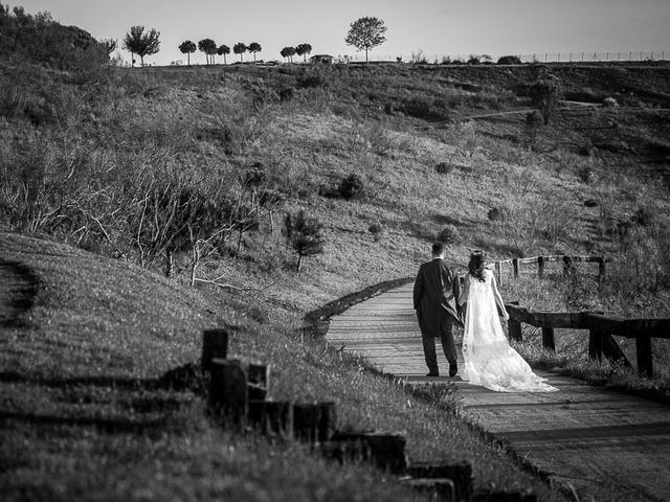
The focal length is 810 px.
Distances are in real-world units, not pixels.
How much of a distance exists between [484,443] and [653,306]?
70.1ft

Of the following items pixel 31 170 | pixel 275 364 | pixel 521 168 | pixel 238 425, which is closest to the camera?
pixel 238 425

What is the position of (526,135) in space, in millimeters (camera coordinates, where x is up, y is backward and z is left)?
(11290, -79500, -18646)

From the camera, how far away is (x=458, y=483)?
6090 mm

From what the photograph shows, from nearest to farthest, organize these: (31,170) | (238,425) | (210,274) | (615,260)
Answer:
1. (238,425)
2. (31,170)
3. (210,274)
4. (615,260)

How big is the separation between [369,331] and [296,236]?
52.2 feet

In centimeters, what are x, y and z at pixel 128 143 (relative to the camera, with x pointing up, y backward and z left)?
(466, -3541, 899)

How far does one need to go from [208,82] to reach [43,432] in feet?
218

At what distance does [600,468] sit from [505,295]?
17.5m

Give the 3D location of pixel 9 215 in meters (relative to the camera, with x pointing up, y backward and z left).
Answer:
(1.02, -23.61, 9.42)

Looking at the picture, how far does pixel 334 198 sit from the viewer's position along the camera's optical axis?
161 ft

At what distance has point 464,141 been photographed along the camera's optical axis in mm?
70062

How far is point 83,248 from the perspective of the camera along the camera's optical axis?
2086 centimetres

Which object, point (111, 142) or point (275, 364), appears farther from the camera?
point (111, 142)

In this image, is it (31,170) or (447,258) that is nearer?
(31,170)

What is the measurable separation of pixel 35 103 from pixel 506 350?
38980 millimetres

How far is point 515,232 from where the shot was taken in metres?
48.7

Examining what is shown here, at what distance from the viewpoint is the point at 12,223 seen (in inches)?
916

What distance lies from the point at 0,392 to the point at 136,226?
18652mm

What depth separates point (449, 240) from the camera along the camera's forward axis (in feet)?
152

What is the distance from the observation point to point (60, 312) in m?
9.87

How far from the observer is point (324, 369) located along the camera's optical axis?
9.98 metres

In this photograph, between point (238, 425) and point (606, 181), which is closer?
point (238, 425)
